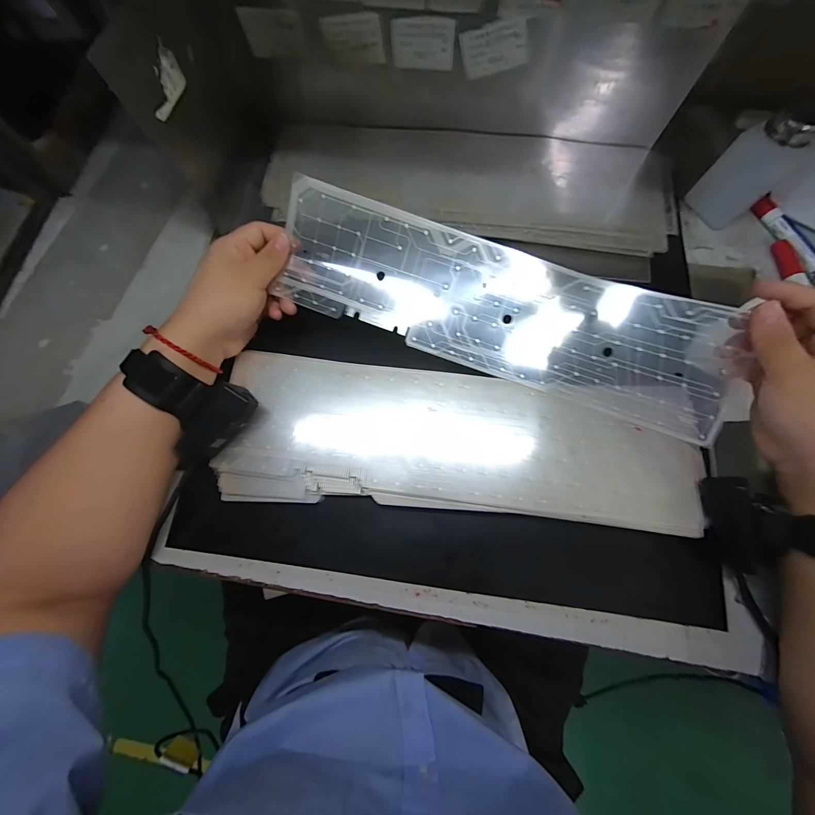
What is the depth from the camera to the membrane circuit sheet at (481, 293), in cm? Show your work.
Edges: (294, 242), (729, 379)
True size across the view ≈ 41.0 cm
Size in the image = √((729 - 294)² + (379 - 242)²) = 456 px
Focal length ≈ 350 px
Distance from the camera = focal length × true size / size in the image = 350 × 41.0 / 456 = 31.5 cm
